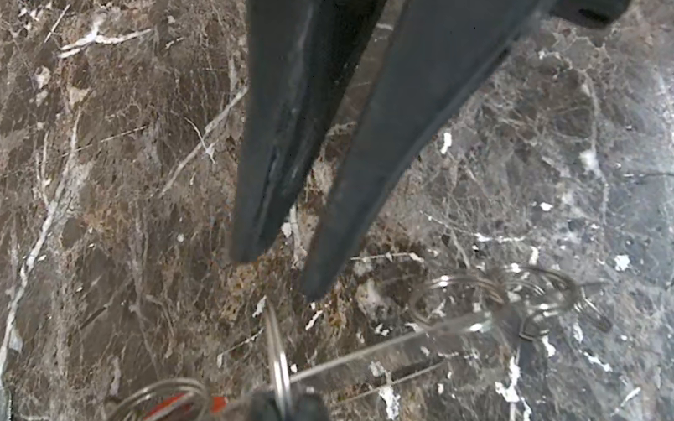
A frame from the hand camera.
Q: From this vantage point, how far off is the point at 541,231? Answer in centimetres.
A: 25.0 centimetres.
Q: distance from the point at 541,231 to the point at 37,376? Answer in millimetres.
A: 254 millimetres.
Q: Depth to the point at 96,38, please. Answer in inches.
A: 13.6 inches.
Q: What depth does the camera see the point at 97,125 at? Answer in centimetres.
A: 32.6 centimetres.
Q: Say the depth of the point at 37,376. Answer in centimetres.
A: 29.4 centimetres.
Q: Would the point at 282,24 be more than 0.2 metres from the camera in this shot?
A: No.
